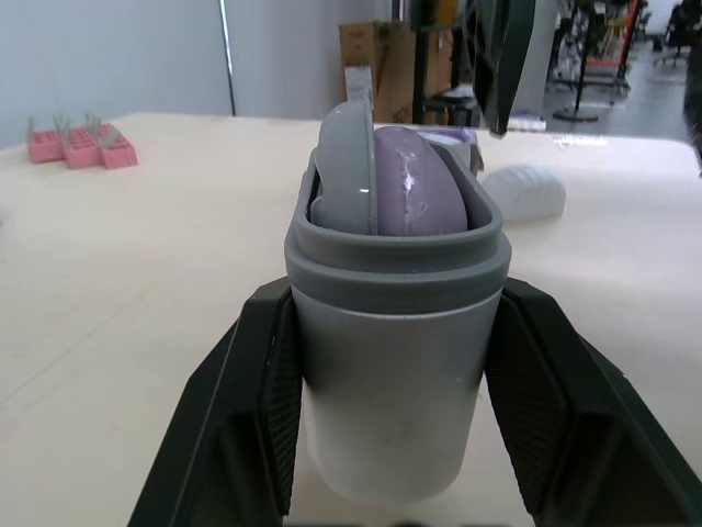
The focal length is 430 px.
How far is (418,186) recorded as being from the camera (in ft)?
0.259

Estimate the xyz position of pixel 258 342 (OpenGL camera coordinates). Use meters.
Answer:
(-0.015, -0.012, -0.069)

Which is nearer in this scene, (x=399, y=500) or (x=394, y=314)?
(x=394, y=314)

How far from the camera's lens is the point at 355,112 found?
3.41 inches

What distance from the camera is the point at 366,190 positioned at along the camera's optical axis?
0.249 feet

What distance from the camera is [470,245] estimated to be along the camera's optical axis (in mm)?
68

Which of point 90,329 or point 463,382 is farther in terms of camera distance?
point 90,329

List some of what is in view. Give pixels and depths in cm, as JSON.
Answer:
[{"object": "purple soap", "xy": [417, 192], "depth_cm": 7.8}]

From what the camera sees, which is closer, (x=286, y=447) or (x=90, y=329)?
(x=286, y=447)

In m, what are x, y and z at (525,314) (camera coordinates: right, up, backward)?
(0.030, -0.009, -0.074)

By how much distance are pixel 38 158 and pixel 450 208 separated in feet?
1.944

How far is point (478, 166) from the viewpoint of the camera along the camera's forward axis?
368mm

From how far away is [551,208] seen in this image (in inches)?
13.47

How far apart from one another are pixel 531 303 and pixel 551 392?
0.059ft

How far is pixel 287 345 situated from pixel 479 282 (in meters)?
0.034

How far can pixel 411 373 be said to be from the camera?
0.248 feet

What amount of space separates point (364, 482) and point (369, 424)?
0.063 feet

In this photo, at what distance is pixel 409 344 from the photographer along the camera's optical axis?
0.072 meters
